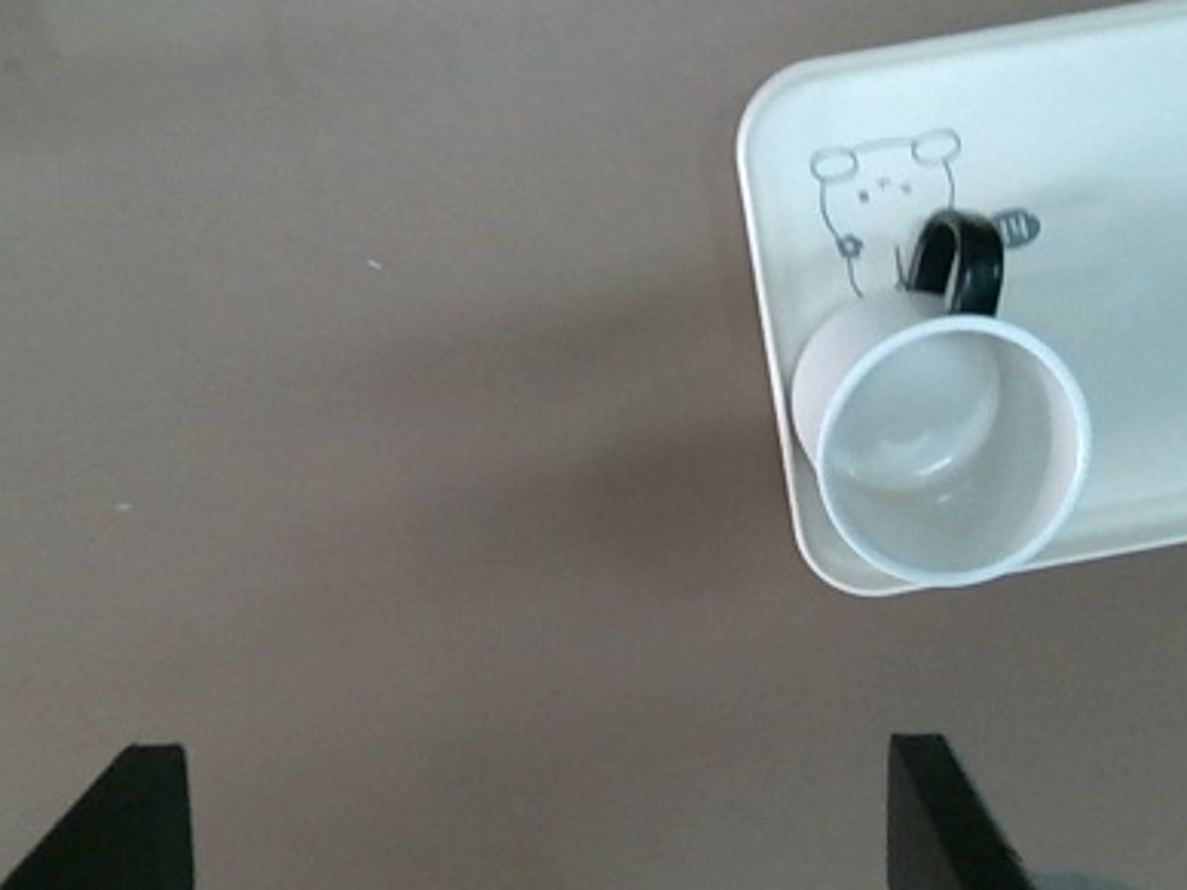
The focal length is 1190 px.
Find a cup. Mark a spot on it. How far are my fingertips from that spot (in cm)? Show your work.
Where the fingertips would meet: at (547, 767), depth: about 16.4 cm
Cup: at (940, 420), depth: about 49.1 cm
Forward = object depth - fingertip depth = 49.1 - 16.4 = 32.7 cm
Right of the fingertips: about 14.2 cm
Down from the fingertips: about -2.0 cm
Total distance = sqrt(forward^2 + right^2 + down^2) = sqrt(32.7^2 + 14.2^2 + (-2.0)^2) = 35.7 cm
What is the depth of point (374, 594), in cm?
49.8
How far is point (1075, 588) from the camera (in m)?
0.508
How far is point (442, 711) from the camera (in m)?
0.509
